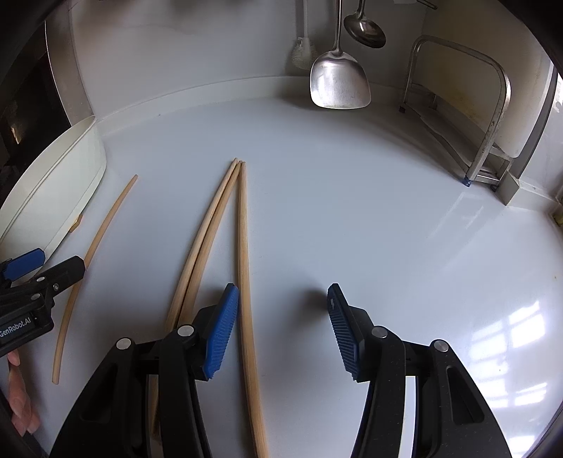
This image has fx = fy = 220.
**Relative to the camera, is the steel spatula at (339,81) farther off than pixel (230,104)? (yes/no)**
No

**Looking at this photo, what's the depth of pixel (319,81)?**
Around 24.3 centimeters

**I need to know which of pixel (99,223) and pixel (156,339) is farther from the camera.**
Pixel (99,223)

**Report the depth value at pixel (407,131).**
Around 25.9 centimeters

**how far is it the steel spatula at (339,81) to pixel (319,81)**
Around 2.9 centimeters

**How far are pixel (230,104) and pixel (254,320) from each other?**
Around 34.9 centimeters

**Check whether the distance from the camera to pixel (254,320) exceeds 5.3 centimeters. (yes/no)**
Yes

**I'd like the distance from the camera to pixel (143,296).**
Around 12.5 centimeters

